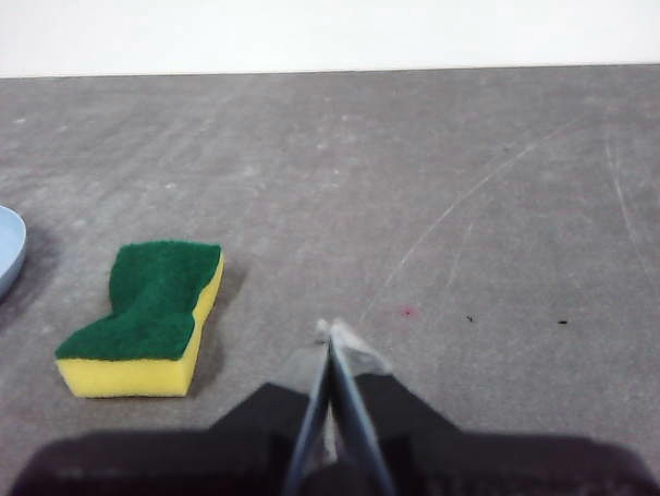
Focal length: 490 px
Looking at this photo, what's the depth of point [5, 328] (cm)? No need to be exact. About 32 cm.
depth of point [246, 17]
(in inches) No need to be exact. About 29 in.
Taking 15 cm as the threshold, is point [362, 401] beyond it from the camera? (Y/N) N.
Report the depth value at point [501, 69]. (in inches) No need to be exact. About 28 in.
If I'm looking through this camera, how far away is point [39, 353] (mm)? About 301 mm.
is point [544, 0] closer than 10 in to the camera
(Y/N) N.
